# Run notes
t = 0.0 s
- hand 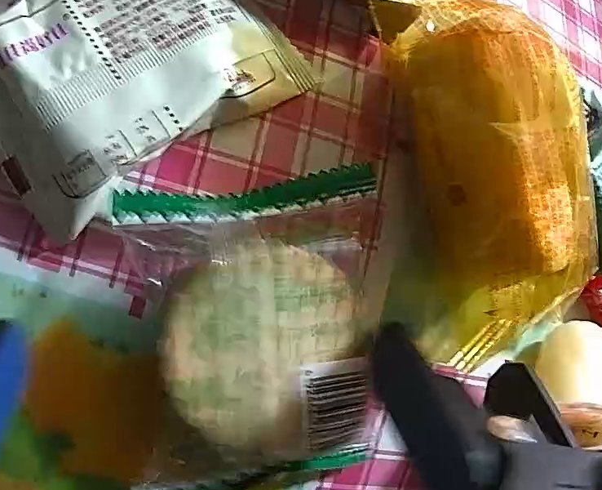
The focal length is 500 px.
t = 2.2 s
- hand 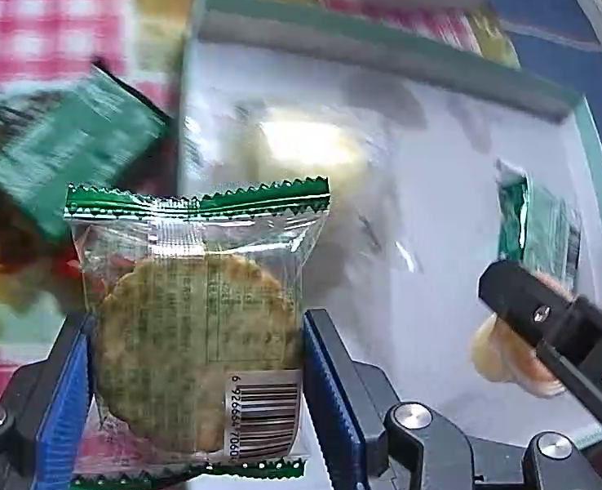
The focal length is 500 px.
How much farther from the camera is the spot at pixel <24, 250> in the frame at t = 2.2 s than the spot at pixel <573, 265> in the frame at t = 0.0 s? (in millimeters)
53 mm.

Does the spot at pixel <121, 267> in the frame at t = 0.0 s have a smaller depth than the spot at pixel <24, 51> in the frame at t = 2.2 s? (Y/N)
Y.

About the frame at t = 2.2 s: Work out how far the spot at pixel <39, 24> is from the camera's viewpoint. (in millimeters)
205 mm.

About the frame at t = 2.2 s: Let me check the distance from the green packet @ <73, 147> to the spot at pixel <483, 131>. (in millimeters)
245 mm.

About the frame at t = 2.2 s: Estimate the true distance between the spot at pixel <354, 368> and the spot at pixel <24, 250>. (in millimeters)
147 mm.

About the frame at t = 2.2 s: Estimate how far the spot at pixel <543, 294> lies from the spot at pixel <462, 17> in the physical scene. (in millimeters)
271 mm.

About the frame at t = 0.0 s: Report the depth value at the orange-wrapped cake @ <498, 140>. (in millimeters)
114 mm.

